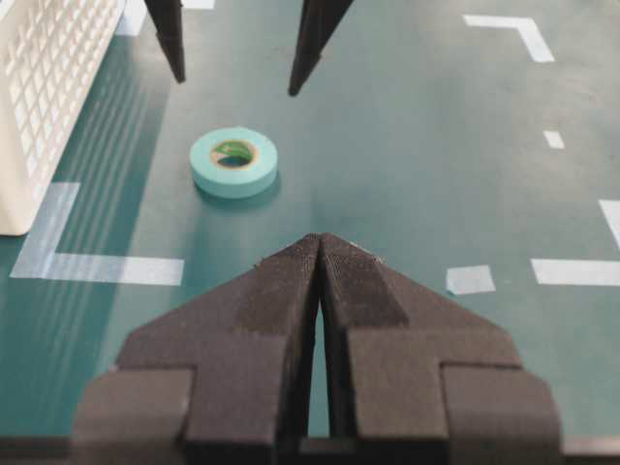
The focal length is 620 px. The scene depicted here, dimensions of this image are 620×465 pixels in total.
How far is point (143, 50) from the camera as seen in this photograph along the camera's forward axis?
473 mm

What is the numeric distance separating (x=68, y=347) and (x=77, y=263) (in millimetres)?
53

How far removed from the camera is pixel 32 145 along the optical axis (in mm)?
322

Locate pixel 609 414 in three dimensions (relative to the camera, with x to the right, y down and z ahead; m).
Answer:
(0.145, 0.087, 0.286)

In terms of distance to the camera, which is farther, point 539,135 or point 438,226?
point 539,135

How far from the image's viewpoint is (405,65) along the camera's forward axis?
48.6 centimetres

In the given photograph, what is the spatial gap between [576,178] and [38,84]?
0.332 m

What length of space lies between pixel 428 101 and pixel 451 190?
9.6cm

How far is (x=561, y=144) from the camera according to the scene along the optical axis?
42.8 centimetres

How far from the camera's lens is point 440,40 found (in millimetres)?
517

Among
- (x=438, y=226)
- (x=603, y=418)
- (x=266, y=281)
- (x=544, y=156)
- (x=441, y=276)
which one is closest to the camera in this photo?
(x=266, y=281)

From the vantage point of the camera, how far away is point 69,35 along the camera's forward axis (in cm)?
36.7

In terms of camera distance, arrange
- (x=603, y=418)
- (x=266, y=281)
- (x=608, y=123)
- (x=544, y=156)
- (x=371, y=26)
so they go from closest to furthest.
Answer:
(x=266, y=281) < (x=603, y=418) < (x=544, y=156) < (x=608, y=123) < (x=371, y=26)

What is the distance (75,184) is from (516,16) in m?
0.414

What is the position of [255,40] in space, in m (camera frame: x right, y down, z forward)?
(-0.035, -0.152, 0.496)

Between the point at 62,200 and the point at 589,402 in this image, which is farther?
the point at 62,200

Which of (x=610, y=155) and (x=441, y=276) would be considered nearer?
(x=441, y=276)

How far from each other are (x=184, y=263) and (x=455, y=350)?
0.267 meters

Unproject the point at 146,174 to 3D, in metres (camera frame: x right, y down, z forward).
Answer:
(-0.093, -0.033, 0.377)

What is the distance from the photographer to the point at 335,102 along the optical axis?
0.444 meters

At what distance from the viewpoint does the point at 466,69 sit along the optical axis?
48.7cm

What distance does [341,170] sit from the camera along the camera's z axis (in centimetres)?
39.2

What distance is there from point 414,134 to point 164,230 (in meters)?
0.186
